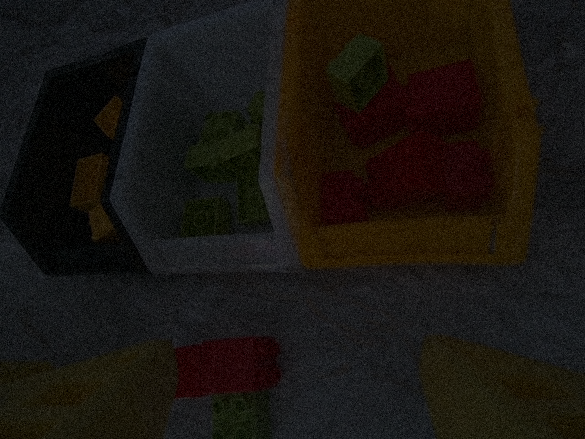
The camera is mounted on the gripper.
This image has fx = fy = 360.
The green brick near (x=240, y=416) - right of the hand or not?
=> no
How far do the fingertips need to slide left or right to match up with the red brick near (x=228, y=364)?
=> left: 4.1 centimeters
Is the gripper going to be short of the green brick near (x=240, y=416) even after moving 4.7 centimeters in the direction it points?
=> yes
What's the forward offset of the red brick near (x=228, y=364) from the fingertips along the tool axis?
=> 9.1 centimeters
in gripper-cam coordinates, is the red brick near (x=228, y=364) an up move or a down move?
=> down
